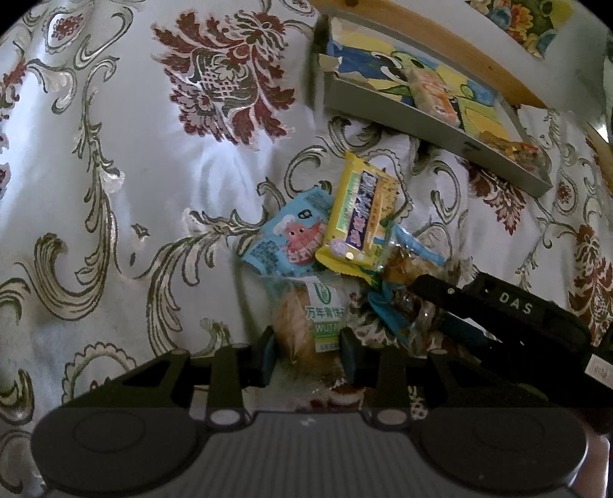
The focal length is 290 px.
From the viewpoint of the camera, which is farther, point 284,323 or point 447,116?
point 447,116

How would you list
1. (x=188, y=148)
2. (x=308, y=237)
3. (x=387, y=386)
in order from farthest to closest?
(x=308, y=237) → (x=188, y=148) → (x=387, y=386)

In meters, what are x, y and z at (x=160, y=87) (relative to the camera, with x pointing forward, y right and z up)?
(0.153, -0.106, 0.128)

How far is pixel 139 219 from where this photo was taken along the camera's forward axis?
14.8 cm

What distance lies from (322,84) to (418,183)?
139mm

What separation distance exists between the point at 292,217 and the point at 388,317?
104mm

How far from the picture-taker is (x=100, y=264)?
0.14m

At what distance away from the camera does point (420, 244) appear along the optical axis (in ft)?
0.79

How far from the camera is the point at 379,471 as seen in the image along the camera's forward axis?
42 mm

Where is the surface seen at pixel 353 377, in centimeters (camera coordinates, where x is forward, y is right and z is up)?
(10.4, 1.7, -4.3)

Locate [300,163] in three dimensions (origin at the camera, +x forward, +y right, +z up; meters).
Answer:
(0.257, -0.009, 0.097)

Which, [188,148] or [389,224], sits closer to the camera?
[188,148]

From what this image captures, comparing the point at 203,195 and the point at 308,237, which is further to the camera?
the point at 308,237

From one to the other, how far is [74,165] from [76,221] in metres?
0.04

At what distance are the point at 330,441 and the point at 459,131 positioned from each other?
0.983 feet

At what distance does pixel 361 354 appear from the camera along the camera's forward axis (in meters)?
0.11

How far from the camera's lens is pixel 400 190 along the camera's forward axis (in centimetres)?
25.6

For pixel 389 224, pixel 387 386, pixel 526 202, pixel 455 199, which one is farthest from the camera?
pixel 526 202

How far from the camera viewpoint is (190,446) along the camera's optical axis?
4.7 centimetres

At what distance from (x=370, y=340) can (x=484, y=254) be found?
0.19 meters

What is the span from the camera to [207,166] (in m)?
0.18

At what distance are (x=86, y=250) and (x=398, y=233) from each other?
231 millimetres

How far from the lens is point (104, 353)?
0.12 metres
